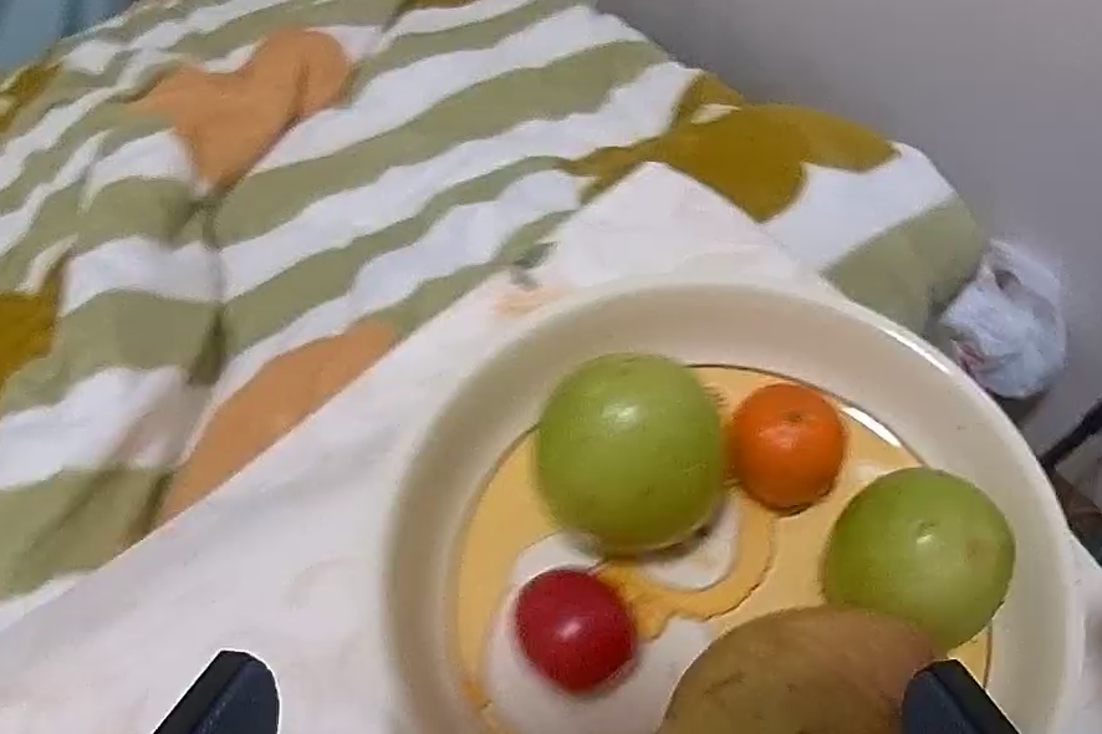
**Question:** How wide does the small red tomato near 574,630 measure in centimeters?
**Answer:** 2.7 cm

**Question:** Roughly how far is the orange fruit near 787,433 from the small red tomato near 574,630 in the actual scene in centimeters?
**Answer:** 8.2 cm

